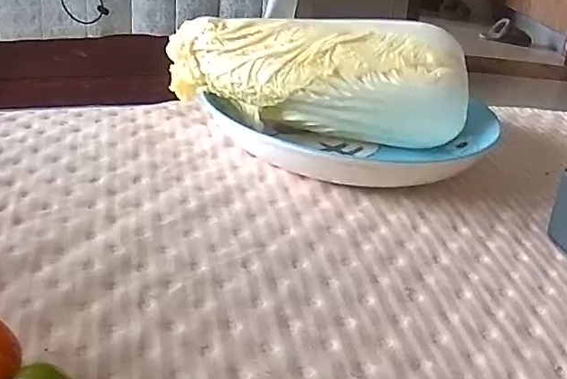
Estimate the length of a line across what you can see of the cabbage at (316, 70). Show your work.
Actual size: about 7.3 cm
Opposite edges: (313, 132), (320, 21)
Size in the image = sqrt((320 - 313)^2 + (132 - 21)^2) = 111 px
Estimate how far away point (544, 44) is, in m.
2.844
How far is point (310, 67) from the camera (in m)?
0.406
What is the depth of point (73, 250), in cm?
33.3
